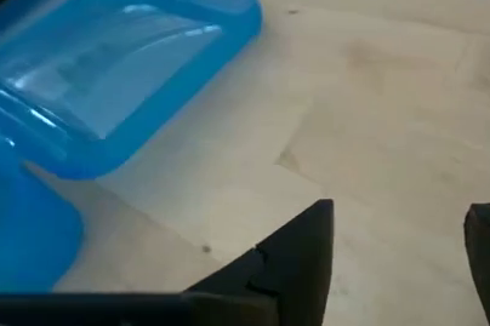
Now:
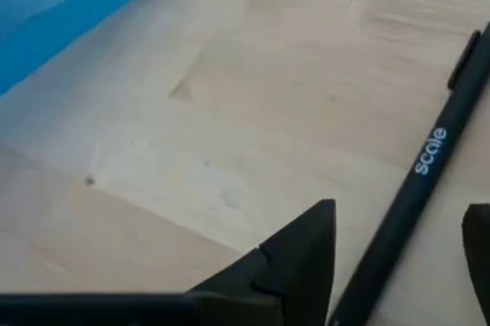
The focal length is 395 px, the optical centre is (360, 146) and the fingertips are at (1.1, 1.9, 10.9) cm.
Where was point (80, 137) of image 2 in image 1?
[196, 201]
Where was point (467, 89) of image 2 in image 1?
out of view
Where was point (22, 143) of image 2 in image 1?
[147, 204]
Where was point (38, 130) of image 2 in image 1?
[159, 191]
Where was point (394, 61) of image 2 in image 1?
out of view
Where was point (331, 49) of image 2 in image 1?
[441, 118]
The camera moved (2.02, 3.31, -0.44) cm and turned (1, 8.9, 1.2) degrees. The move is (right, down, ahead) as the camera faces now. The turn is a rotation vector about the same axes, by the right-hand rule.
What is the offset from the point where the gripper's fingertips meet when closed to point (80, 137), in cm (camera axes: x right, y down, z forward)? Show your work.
In image 1: (196, 201)
Lens distortion: small
With the camera's turn undone = (196, 201) rotated by (-1, -8.9, -1.2) degrees = (119, 217)
Parallax in y = 217 - 137 = 80 px
Pixels from centre = 217 - 146 = 71 px
Depth = (focal length * move down - pixels from centre * move ahead) / parallax = (395 * 3.31 - 71 * (-0.44)) / 80 = (1307.45 - (-31.24)) / 80 = 1338.69 / 80 = 16.7 cm
Right of the camera = (x - centre x) * depth / focal length = (80 - 360) * 16.7 / 395 = -11.8 cm
Down from the camera = (y - centre y) * depth / focal length = (137 - 146) * 16.7 / 395 = -0.4 cm
Offset = (right, down, depth) - fingertips = (-11.8, -0.4, 16.7) - (1.1, 1.9, 10.9) = (-12.9, -2.3, 5.8) cm
Between the fingers? no
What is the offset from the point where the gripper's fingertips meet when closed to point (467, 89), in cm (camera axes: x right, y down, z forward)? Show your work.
In image 1: out of view, so can't triangulate
Depth by eye: about 14.0 cm
Right of the camera = (x - centre x) * depth / focal length = (467 - 360) * 14.0 / 395 = 3.8 cm
Down from the camera = (y - centre y) * depth / focal length = (89 - 146) * 14.0 / 395 = -2.0 cm
Offset = (right, down, depth) - fingertips = (3.8, -2.0, 14.0) - (1.1, 1.9, 10.9) = (2.7, -3.9, 3.1) cm
Between the fingers? no
